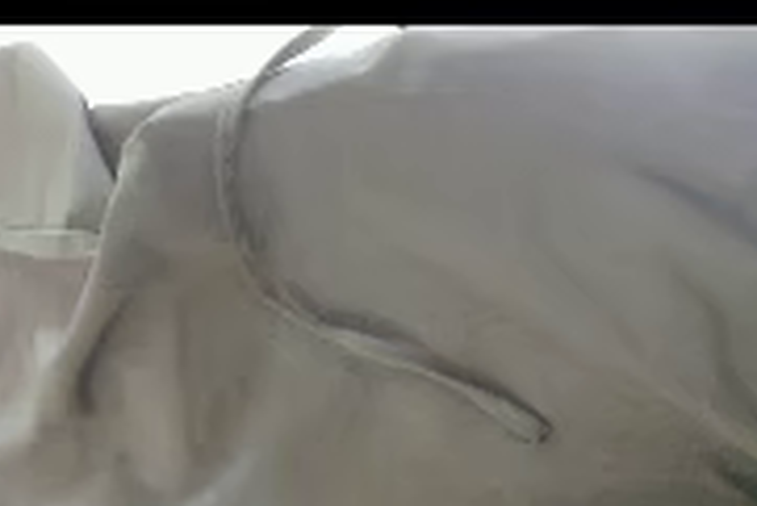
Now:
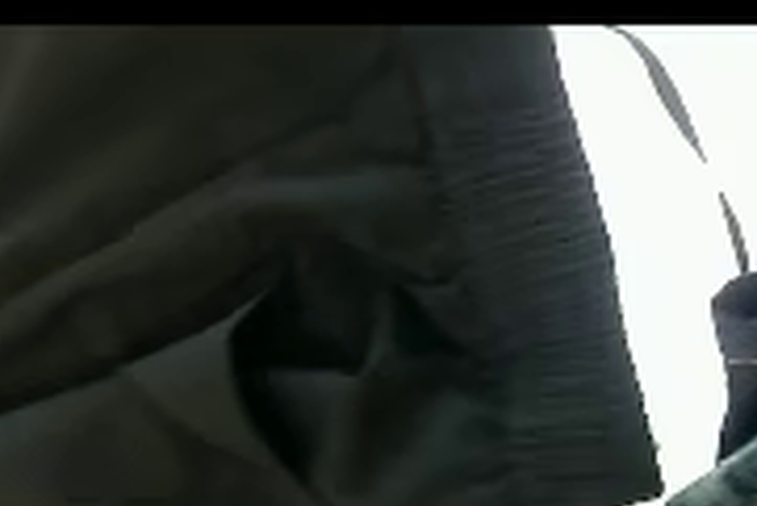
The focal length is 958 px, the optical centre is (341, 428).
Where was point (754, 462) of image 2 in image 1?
out of view
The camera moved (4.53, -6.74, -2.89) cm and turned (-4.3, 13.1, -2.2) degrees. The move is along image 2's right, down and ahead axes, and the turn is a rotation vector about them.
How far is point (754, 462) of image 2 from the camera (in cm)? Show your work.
Match in image 1: out of view, so can't triangulate
Depth ~ 25.4 cm
